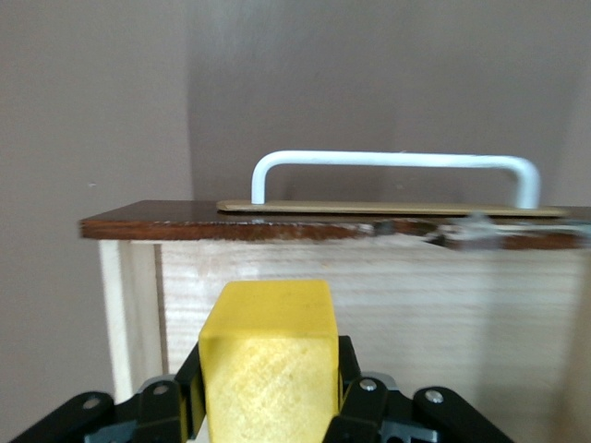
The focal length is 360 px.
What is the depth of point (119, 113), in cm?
31.4
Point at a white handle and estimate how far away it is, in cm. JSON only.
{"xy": [513, 166], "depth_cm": 21.2}
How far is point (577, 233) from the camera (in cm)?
17.9
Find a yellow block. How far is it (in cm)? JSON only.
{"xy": [270, 336], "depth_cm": 13.0}
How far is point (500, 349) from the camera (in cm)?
27.9
